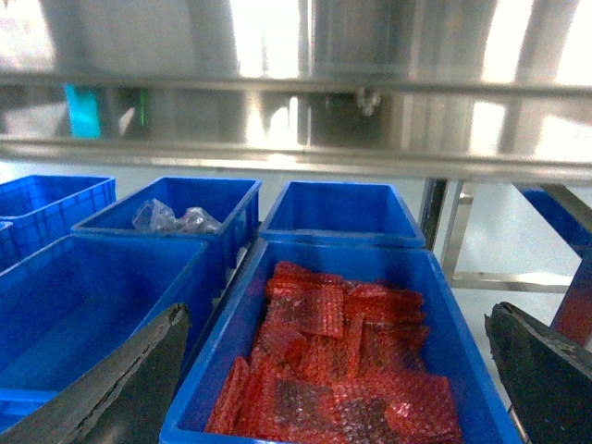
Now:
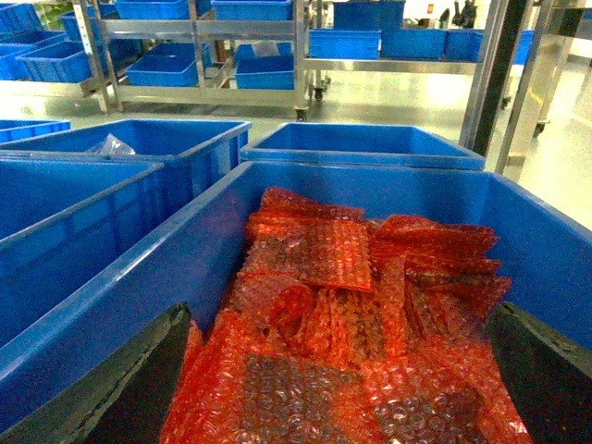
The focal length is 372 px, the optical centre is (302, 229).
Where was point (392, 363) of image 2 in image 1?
[348, 382]
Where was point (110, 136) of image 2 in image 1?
[155, 200]
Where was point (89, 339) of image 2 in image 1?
[210, 376]
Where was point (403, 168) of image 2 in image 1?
[371, 247]
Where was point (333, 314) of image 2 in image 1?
[319, 352]
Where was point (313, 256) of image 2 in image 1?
[308, 313]
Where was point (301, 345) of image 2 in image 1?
[301, 372]
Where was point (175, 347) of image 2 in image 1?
on the gripper
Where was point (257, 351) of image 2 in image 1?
[279, 377]
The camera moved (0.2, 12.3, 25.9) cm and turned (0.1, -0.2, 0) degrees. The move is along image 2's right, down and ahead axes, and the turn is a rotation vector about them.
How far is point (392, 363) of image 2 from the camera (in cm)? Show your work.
Same point in image 1: (348, 382)
Lens distortion: small
Without the rotation = (348, 382) rotated by (-0.1, 0.2, 0) degrees = (349, 383)
Disparity in x = 349 - 392 = -43 px
Pixels from centre = 349 - 302 = 47 px
Depth = (focal length · move right - pixels from centre · move ahead) / disparity = (372 · 0.2 - 47 · 25.9) / (-43) = (74.4 - 1217.3) / (-43) = -1142.9 / (-43) = 26.6 cm
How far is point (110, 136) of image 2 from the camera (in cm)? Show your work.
Same point in image 1: (155, 200)
Lens distortion: small
Without the rotation = (155, 200) rotated by (-0.1, 0.2, 0) degrees = (157, 201)
Disparity in y = 201 - 136 = 65 px
Pixels from centre = 201 - 229 = -28 px
Depth = (focal length · move down - pixels from centre · move ahead) / disparity = (372 · 12.3 - (-28) · 25.9) / 65 = (4575.6 - (-725.2)) / 65 = 5300.8 / 65 = 81.6 cm
